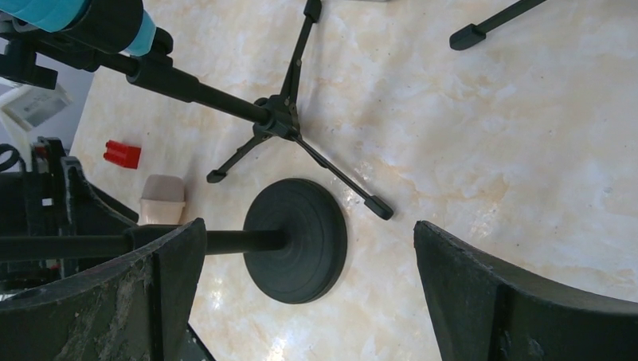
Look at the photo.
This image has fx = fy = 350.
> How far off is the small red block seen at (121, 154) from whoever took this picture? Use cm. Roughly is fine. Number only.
48
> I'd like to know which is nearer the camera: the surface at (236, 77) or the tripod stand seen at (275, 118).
tripod stand seen at (275, 118)
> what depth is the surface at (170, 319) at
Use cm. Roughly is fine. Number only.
11
